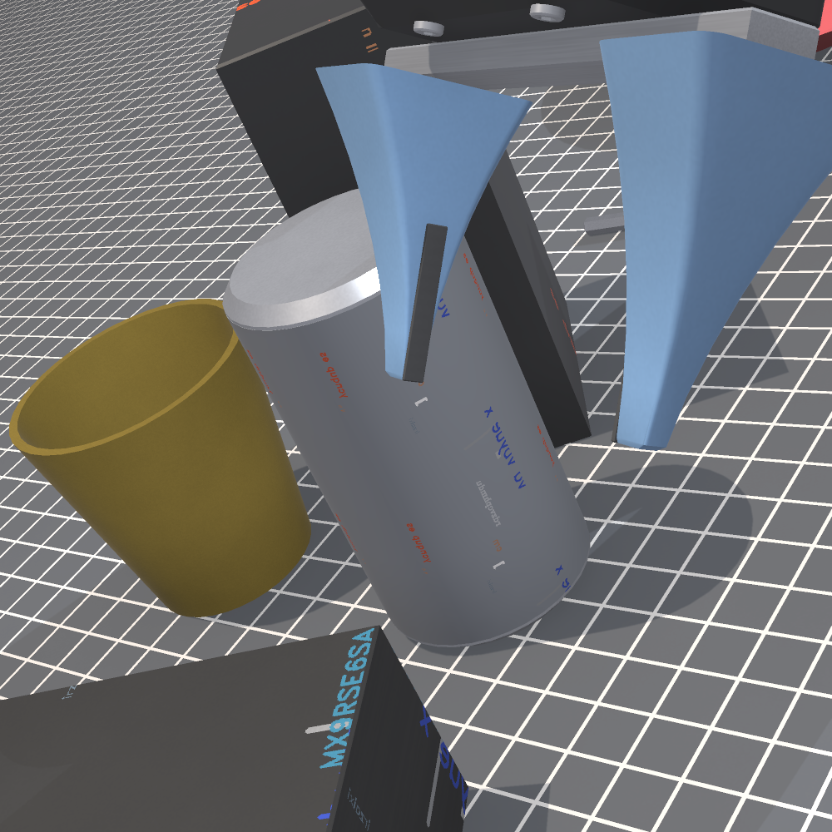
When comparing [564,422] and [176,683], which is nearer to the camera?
[176,683]

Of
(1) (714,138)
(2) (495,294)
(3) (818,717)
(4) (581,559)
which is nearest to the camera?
(1) (714,138)

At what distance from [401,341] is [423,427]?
113mm

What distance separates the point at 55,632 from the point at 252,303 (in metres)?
0.198

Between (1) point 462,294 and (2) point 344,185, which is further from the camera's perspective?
(2) point 344,185

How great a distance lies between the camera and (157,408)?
0.509 m

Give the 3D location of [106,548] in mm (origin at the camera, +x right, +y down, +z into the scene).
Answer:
(-117, 50, 544)

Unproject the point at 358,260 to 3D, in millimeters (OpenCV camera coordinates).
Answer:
(-15, -39, 363)

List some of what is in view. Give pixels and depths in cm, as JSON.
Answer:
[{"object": "can", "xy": [407, 453], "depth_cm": 37.6}]

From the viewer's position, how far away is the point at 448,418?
375mm

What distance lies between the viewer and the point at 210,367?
1.638ft

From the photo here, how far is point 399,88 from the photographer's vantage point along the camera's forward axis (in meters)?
0.252

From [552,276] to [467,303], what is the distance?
0.167 metres

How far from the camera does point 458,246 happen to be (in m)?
0.263

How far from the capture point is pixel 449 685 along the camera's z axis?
409mm

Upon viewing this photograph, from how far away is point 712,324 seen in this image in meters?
0.198

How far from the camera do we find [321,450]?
0.384 meters

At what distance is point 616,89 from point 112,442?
269 mm
